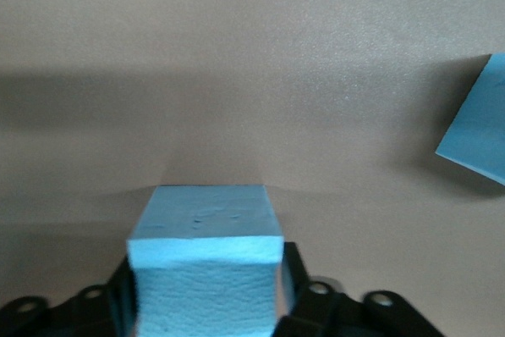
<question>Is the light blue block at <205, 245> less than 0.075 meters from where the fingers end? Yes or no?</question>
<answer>Yes.</answer>
